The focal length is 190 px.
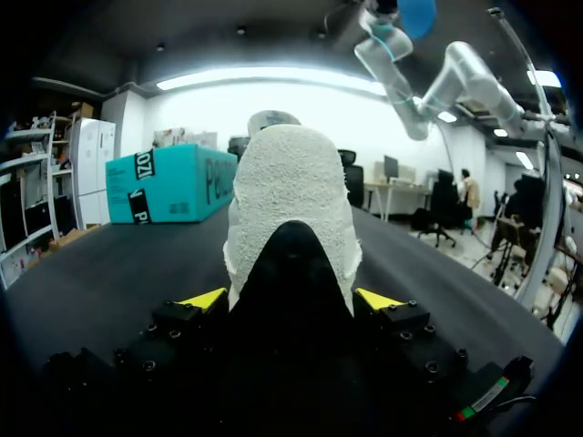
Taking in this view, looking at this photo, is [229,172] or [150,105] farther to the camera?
[150,105]

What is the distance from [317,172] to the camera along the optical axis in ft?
0.28

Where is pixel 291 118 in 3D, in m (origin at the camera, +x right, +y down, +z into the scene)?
(-0.002, -0.110, 0.180)

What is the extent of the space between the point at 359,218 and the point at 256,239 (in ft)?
1.21

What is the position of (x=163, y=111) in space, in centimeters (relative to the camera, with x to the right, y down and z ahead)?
(-239.3, -208.2, 249.5)

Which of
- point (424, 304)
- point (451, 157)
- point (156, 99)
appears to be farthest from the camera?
point (451, 157)

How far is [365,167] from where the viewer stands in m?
3.12

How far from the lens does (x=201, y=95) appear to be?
8.266 ft

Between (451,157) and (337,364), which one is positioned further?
(451,157)

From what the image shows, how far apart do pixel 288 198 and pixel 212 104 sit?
11.470 feet

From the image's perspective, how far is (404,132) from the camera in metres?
3.01

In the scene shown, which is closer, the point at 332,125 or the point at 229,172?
the point at 229,172

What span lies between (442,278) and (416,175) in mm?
4009

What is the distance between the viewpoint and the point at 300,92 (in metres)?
2.70

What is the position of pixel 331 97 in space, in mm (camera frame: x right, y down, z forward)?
(655, -2185, 2764)

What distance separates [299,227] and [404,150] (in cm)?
398.8

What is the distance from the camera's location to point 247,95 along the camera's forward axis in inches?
103.14

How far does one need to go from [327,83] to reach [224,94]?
5.867ft

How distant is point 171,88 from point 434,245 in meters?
5.12

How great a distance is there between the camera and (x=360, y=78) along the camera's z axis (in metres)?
2.30

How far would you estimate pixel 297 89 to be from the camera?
2.68 m

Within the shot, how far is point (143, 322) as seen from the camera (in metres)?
0.09

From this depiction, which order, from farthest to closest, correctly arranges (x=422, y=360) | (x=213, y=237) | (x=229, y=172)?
(x=229, y=172) > (x=213, y=237) > (x=422, y=360)
